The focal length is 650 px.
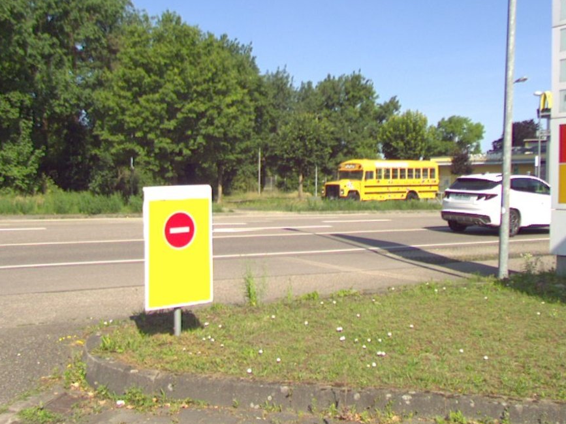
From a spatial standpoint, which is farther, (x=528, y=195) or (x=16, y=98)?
(x=16, y=98)

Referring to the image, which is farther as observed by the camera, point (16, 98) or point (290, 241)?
point (16, 98)

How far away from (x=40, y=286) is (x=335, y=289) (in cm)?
391

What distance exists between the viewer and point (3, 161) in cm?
3358

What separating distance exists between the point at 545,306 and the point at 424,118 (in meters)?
39.6

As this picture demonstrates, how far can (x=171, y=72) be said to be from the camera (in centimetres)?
3331

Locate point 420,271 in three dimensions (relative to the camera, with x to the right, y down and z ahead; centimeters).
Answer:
(225, 95, 1109)

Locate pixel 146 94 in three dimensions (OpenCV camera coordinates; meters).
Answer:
(-6.75, -5.61, 31.49)

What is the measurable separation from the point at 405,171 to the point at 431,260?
29769mm

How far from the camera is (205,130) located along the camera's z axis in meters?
30.3

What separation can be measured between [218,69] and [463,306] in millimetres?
26336

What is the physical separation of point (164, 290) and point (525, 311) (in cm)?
425

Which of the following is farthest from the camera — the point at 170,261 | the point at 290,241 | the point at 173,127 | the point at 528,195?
the point at 173,127

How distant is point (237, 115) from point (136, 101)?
6.16 m

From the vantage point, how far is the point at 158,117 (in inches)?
1167

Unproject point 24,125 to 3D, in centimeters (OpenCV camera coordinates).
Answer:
(-1418, -459, 3452)

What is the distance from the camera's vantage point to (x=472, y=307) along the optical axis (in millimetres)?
7228

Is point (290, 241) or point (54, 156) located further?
point (54, 156)

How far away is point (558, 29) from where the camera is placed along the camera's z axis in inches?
357

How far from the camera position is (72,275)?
363 inches

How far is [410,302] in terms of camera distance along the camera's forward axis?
739 centimetres

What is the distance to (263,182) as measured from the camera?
246 feet

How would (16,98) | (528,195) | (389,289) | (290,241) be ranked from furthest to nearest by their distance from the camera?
(16,98), (528,195), (290,241), (389,289)
